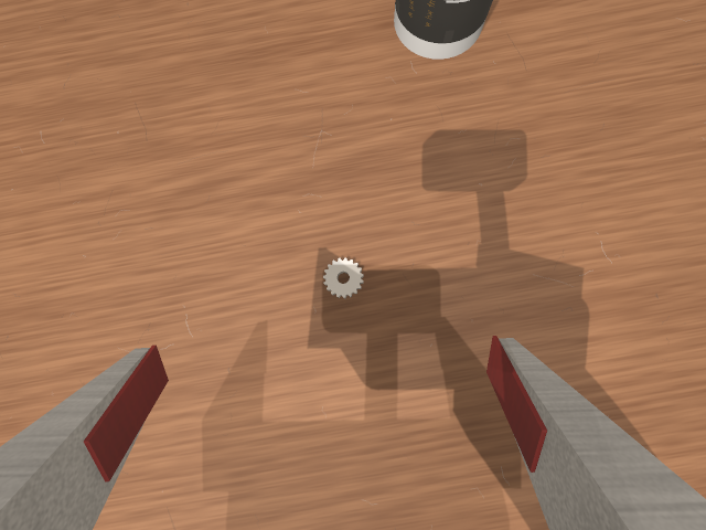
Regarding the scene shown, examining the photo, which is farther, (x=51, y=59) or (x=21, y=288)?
(x=51, y=59)

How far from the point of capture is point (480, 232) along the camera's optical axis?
245 mm

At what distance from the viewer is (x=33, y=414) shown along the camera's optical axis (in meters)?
0.240

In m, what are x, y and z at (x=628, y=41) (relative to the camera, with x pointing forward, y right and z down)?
(0.263, 0.191, -0.155)

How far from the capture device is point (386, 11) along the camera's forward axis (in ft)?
0.903

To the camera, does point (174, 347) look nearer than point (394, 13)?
Yes

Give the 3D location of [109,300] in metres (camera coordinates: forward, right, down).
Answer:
(0.250, -0.161, 0.024)

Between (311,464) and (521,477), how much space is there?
12.3 cm

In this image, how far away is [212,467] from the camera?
0.753ft

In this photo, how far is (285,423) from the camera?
0.232 metres

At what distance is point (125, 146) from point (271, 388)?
0.648 ft

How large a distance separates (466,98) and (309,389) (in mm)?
220

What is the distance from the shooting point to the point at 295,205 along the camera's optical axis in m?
0.254

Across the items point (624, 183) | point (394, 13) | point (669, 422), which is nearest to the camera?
point (669, 422)

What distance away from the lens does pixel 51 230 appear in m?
0.260

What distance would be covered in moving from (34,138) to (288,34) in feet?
0.648

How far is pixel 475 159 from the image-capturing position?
25.4 cm
